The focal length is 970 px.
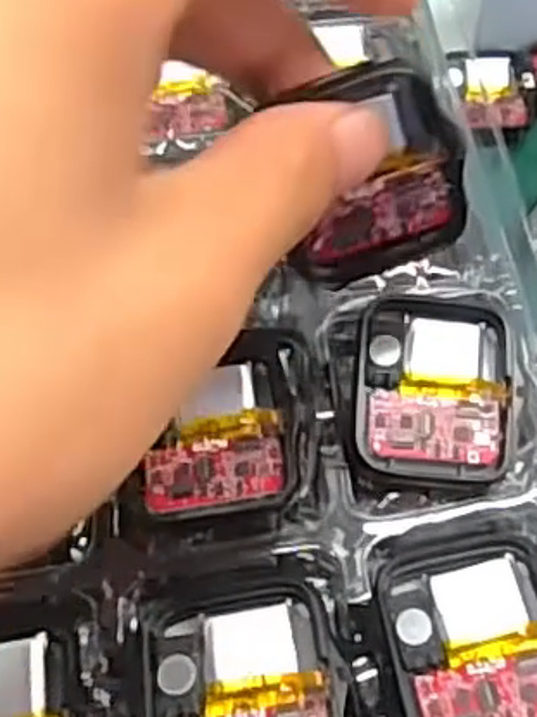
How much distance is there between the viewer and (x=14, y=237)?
111 millimetres

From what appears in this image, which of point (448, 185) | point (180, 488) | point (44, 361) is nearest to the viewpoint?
point (44, 361)

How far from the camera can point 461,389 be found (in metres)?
0.225

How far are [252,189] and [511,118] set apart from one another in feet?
0.863

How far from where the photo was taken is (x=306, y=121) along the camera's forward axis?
0.163 m

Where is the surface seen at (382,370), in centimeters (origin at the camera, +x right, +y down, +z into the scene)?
(2.6, 0.2, 22.5)

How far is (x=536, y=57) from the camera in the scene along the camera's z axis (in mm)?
393

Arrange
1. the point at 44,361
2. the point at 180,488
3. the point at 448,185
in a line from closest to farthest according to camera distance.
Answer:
the point at 44,361 → the point at 448,185 → the point at 180,488

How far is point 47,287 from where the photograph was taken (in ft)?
0.375

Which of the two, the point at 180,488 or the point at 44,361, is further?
the point at 180,488

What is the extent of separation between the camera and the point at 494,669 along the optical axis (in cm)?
19.6

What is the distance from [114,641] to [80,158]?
11.8 centimetres

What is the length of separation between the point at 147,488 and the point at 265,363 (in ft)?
0.127

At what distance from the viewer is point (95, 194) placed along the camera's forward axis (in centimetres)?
11.8

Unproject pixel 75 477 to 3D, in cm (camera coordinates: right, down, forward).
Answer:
(-2.3, 1.4, 12.3)

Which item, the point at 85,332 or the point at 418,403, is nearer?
the point at 85,332

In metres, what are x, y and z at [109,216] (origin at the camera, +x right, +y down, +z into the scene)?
(-0.019, -0.017, 0.120)

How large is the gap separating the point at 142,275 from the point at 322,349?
0.112 metres

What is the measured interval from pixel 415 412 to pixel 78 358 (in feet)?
0.393

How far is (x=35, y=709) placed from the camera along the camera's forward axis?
0.656ft

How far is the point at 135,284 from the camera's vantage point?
12.3 centimetres

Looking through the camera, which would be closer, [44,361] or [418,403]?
[44,361]
